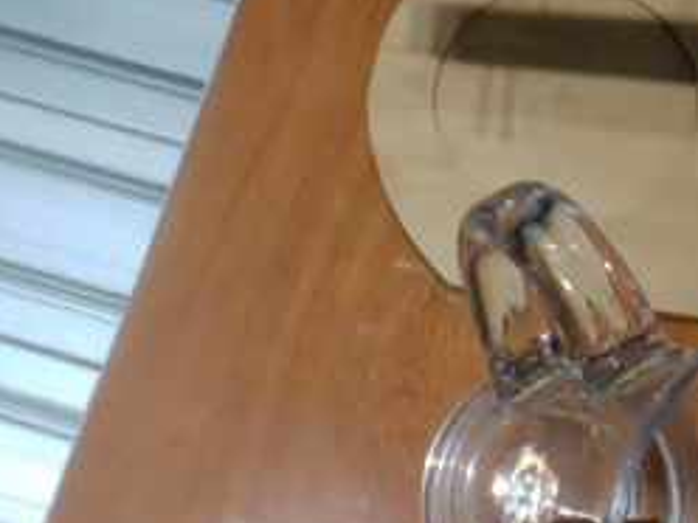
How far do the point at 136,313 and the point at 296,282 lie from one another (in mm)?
59

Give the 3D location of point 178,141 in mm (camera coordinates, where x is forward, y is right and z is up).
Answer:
(488, -65, 46)

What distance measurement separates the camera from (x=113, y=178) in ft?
1.59

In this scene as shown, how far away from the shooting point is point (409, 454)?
443 millimetres

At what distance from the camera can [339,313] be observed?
46.0cm

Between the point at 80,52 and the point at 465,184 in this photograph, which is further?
the point at 80,52

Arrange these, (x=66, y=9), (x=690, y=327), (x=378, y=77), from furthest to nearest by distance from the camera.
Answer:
1. (x=66, y=9)
2. (x=378, y=77)
3. (x=690, y=327)

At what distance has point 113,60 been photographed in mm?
501

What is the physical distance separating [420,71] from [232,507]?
17.4 cm

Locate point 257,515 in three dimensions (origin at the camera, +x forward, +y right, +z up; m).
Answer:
(0.441, -0.032, -0.088)

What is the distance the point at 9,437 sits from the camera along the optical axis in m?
0.46

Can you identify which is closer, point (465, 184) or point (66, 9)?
point (465, 184)

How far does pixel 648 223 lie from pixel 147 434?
0.19 metres

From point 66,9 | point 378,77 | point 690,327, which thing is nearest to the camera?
point 690,327

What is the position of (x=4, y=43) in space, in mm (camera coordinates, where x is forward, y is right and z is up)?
(507, -135, 86)

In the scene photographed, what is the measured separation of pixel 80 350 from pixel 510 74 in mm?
188

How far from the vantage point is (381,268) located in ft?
1.52

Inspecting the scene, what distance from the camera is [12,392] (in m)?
0.47

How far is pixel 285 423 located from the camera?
1.475 ft

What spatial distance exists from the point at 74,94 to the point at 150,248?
0.07 m

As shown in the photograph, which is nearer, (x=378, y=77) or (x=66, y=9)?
(x=378, y=77)

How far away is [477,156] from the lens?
0.46m

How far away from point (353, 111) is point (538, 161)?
0.243 feet
